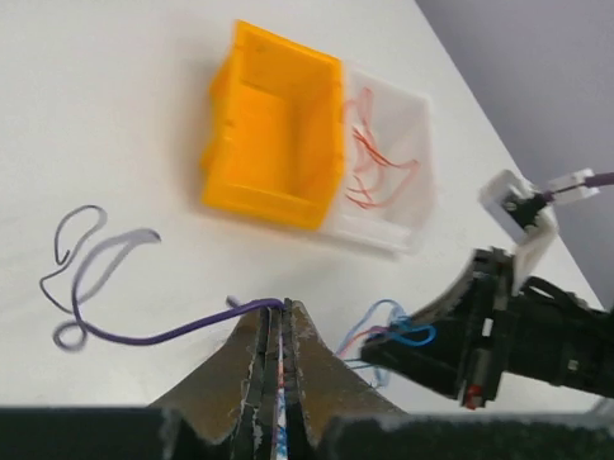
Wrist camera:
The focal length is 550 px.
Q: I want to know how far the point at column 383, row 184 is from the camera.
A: approximately 64.4 cm
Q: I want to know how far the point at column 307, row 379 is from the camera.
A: approximately 8.8 cm
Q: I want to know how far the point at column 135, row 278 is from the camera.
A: approximately 47.0 cm
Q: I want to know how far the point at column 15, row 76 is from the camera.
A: approximately 48.9 cm
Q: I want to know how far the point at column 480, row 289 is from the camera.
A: approximately 37.5 cm
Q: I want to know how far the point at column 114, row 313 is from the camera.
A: approximately 45.1 cm
